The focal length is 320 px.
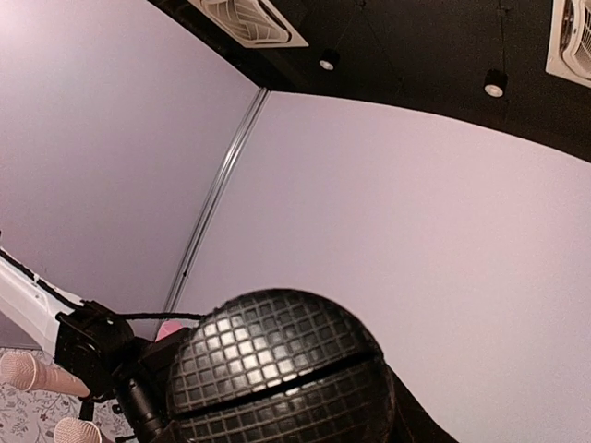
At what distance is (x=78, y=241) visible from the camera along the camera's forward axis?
2.241 feet

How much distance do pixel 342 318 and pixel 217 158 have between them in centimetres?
94.5

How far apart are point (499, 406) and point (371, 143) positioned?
648 mm

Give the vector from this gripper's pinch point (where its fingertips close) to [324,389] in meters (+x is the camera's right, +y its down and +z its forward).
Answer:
(0.004, -0.019, -0.038)

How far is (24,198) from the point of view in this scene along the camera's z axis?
1.772 feet

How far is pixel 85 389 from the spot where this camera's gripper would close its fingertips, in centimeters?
43.2

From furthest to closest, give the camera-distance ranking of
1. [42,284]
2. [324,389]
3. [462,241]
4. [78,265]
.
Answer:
[78,265], [462,241], [42,284], [324,389]

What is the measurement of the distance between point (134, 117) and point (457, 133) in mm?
774

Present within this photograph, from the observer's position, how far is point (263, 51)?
335.6 centimetres

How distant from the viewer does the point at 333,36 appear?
300.2 cm

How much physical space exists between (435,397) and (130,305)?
2.875 feet

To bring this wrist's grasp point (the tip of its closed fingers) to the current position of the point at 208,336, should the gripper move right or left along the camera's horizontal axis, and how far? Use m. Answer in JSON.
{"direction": "left", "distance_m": 0.022}

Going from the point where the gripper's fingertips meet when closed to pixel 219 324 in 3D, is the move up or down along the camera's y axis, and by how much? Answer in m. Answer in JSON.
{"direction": "up", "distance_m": 0.028}

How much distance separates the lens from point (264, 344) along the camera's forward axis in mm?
63

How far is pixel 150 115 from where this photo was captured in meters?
0.73

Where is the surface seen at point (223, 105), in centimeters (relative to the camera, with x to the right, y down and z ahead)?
(-22.2, -34.4, 89.3)

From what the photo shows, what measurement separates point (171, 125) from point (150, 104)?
9.0 cm

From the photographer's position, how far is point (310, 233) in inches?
30.10

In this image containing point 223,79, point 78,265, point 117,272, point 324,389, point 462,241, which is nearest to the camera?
point 324,389

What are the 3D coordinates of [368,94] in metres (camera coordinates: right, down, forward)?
(0.950, -1.642, 3.847)

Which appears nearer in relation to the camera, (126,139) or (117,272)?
(126,139)

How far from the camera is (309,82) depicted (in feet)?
12.89

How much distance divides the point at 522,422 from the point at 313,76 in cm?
400.3

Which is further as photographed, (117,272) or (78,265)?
(117,272)

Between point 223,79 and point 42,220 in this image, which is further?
point 223,79

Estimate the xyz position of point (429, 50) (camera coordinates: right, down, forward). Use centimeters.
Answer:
(139.7, -177.5, 277.4)

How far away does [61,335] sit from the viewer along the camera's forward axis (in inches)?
8.95
